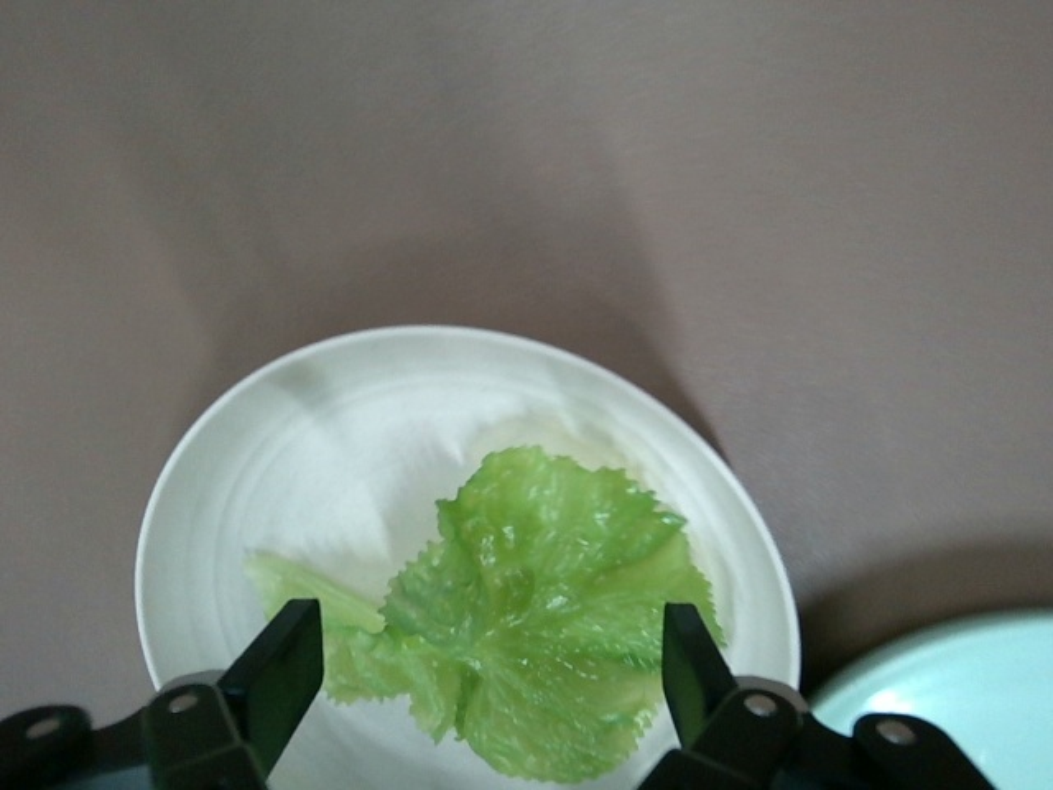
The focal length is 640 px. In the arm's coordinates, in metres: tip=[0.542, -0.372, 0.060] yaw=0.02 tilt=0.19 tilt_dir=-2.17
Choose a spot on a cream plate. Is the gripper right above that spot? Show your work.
Cream plate: at (331, 446)
Spot straight below the gripper: (516, 558)
Offset right in the picture ≈ -0.064 m
Offset up in the picture ≈ 0.033 m
Picture right, in the arm's axes = (cos(yaw), sin(yaw)) = (cos(0.02), sin(0.02)) = (1.000, 0.020)
Picture up, in the arm's axes = (-sin(yaw), cos(yaw)) = (-0.020, 1.000)
Move = offset right * picture right + offset up * picture up = -0.064 * (1.000, 0.020) + 0.033 * (-0.020, 1.000) = (-0.065, 0.032) m
Goal = tip + move = (0.542, -0.372) + (-0.065, 0.032) = (0.477, -0.340) m
Length of the move = sqrt((-0.065)^2 + 0.032^2) = 0.072 m
Lined up (within 0.02 m)? 0.072 >= 0.02, so no
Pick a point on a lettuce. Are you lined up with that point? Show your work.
Lettuce: at (535, 618)
Spot straight below the gripper: (516, 558)
Offset right in the picture ≈ 0.006 m
Offset up in the picture ≈ -0.023 m
Picture right, in the arm's axes = (cos(yaw), sin(yaw)) = (cos(0.02), sin(0.02)) = (1.000, 0.020)
Picture up, in the arm's axes = (-sin(yaw), cos(yaw)) = (-0.020, 1.000)
Move = offset right * picture right + offset up * picture up = 0.006 * (1.000, 0.020) + (-0.023) * (-0.020, 1.000) = (0.006, -0.023) m
Goal = tip + move = (0.542, -0.372) + (0.006, -0.023) = (0.548, -0.395) m
Length of the move = sqrt(0.006^2 + (-0.023)^2) = 0.024 m
Lined up (within 0.02 m)? 0.024 >= 0.02, so no
